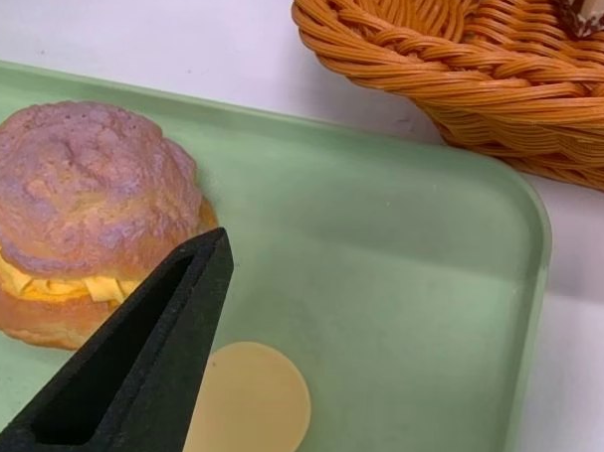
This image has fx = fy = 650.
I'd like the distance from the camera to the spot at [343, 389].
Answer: Roughly 211 millimetres.
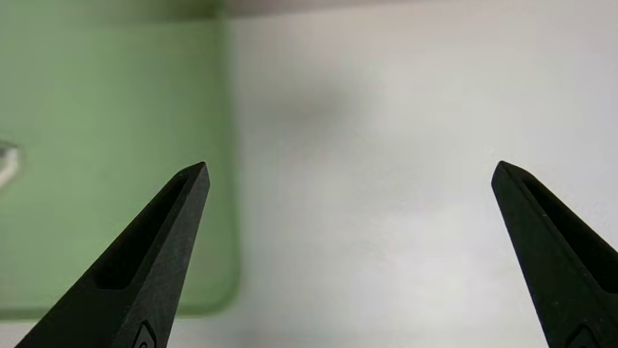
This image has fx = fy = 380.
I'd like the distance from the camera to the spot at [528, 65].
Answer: Roughly 275 millimetres.
